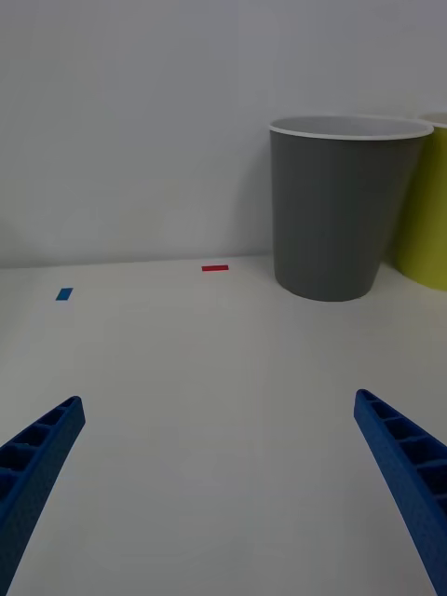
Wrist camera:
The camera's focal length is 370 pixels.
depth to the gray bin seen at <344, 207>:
0.438 m
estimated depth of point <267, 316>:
0.506 m
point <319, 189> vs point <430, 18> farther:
point <430, 18>
